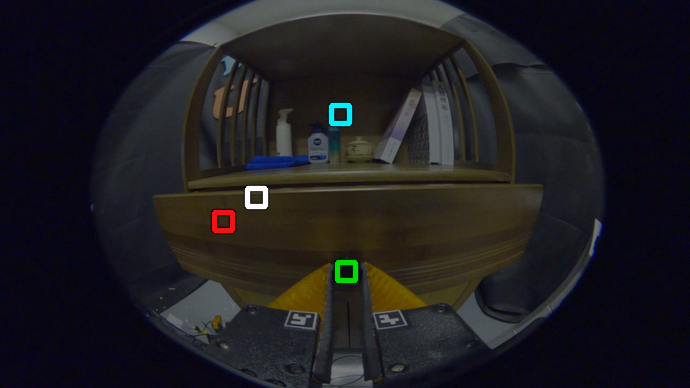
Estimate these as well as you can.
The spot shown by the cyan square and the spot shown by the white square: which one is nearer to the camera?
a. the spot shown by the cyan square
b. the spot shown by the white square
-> b
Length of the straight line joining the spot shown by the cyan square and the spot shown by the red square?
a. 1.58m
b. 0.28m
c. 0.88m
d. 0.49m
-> d
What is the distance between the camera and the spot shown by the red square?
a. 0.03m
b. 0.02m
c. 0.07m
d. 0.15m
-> d
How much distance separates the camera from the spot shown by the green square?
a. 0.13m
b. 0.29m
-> a
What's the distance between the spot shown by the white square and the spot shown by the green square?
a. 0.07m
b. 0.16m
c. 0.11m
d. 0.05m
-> c
